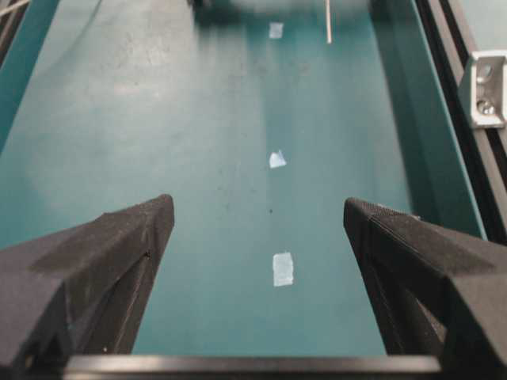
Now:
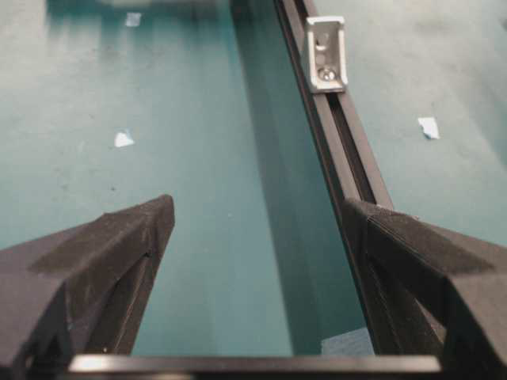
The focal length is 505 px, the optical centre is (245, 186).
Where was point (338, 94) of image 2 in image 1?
[498, 130]
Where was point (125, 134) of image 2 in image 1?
[278, 155]
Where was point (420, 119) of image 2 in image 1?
out of view
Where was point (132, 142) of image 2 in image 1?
[284, 162]
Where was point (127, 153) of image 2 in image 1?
[280, 173]
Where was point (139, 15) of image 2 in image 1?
[280, 25]
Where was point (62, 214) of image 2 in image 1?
[227, 233]
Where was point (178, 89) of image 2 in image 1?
[325, 108]
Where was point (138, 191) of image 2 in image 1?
[293, 213]
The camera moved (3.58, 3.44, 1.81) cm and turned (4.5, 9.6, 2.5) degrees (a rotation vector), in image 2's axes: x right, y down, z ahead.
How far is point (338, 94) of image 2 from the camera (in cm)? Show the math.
In image 1: (498, 130)
Lens distortion: small
With the camera's turn undone = (498, 130) rotated by (-4.5, -9.6, -2.5) degrees = (397, 164)
Disparity in y = 164 - 94 = 70 px
Pixels from centre = 164 - 186 = -22 px
Depth = (focal length * move down - pixels from centre * move ahead) / disparity = (505 * 3.44 - (-22) * 1.81) / 70 = (1737.2 - (-39.82)) / 70 = 1777.02 / 70 = 25.4 cm
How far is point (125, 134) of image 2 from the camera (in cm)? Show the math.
In image 1: (278, 155)
Lens distortion: small
With the camera's turn undone = (278, 155) rotated by (-4.5, -9.6, -2.5) degrees = (193, 195)
Disparity in x = 193 - 125 = 68 px
Pixels from centre = 193 - 245 = -52 px
Depth = (focal length * move right - pixels from centre * move ahead) / disparity = (505 * 3.58 - (-52) * 1.81) / 68 = (1807.9 - (-94.12)) / 68 = 1902.02 / 68 = 28.0 cm
